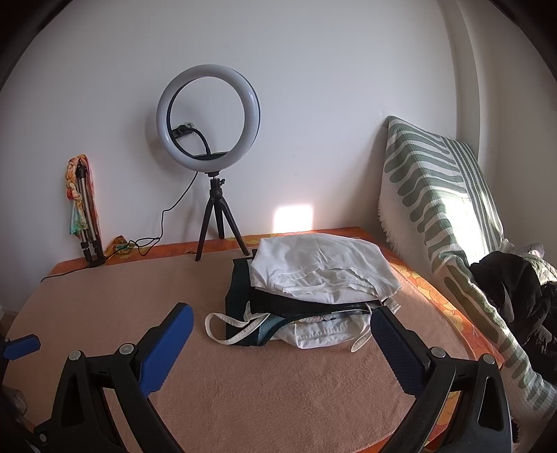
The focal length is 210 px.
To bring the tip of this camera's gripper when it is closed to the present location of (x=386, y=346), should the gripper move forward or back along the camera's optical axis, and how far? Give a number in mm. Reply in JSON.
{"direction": "back", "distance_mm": 45}

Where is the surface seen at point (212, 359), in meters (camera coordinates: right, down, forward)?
(-0.102, 0.175, 0.272)

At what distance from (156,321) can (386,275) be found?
414 millimetres

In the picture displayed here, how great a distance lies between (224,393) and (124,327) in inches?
9.28

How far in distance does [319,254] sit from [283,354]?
0.586 ft

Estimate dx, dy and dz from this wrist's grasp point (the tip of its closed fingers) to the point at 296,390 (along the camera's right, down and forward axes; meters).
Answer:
(0.019, 0.159, 0.103)

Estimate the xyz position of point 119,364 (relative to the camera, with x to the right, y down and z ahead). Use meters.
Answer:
(-0.060, 0.045, 0.052)

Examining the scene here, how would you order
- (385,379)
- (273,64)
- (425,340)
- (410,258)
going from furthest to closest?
(410,258)
(273,64)
(425,340)
(385,379)

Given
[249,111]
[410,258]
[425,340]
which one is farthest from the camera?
[410,258]

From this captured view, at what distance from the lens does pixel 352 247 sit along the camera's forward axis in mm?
380

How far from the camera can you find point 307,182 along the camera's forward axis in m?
0.638

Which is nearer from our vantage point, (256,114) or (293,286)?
(293,286)

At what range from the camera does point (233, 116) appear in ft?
1.612

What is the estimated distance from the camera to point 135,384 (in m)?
0.046

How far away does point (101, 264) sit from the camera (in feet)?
1.579

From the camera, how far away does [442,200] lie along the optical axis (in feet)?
1.593

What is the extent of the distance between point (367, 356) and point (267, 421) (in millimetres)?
175

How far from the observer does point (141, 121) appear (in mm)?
425

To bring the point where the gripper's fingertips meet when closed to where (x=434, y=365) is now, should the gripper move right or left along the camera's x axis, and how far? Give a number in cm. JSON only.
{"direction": "right", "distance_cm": 5.5}

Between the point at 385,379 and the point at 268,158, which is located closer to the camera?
the point at 385,379

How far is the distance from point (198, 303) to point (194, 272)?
11.5 centimetres

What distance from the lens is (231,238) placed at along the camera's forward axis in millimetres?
642

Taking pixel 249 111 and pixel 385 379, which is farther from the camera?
pixel 249 111

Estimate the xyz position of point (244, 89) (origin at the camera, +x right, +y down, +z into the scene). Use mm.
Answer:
(-71, -293, 330)

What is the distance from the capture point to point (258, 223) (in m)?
0.659

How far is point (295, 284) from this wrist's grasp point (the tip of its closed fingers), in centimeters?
18.9

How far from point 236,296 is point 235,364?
4.57 inches
